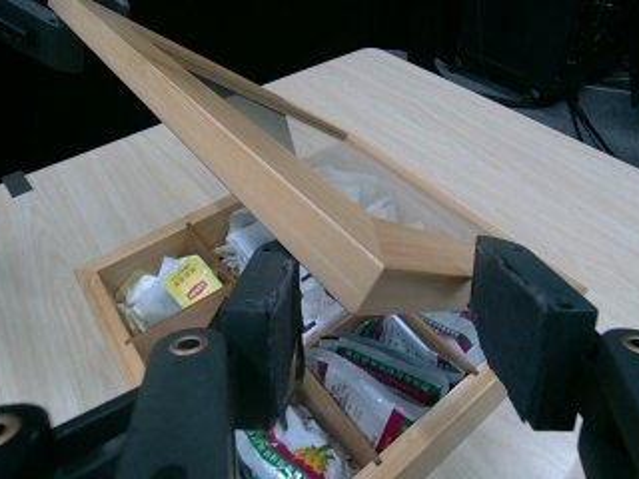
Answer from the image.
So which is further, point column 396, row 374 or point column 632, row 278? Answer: Point column 632, row 278
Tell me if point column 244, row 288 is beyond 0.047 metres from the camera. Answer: Yep
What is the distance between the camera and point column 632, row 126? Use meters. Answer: 1.562 metres
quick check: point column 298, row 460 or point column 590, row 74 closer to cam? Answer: Point column 298, row 460
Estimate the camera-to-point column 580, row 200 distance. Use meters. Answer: 0.419 metres
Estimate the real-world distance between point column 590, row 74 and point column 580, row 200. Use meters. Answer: 1.633 metres
